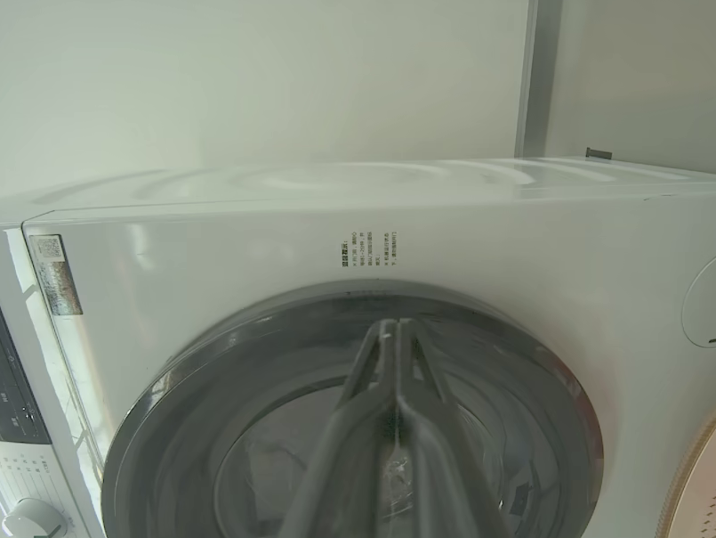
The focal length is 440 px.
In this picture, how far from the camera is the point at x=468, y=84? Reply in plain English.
In this image, the depth of the point at x=468, y=84 is roughly 970mm.
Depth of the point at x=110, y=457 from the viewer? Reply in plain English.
The depth of the point at x=110, y=457 is 401mm.
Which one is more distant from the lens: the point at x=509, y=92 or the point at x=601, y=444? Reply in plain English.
In terms of distance to the camera, between the point at x=509, y=92 and the point at x=601, y=444 the larger belongs to the point at x=509, y=92.
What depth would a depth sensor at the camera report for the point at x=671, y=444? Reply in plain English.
Seen from the camera, the point at x=671, y=444 lies at a depth of 446mm.
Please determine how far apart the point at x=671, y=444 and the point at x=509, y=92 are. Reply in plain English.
A string stretched from the point at x=671, y=444 to the point at x=509, y=92 would measure 792mm.
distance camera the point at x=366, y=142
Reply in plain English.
From the lens, the point at x=366, y=142 is about 998mm away.
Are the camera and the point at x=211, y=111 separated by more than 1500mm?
no
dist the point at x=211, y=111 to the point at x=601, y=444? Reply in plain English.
The straight-line distance between the point at x=211, y=111 and the point at x=601, y=444 is 927mm.
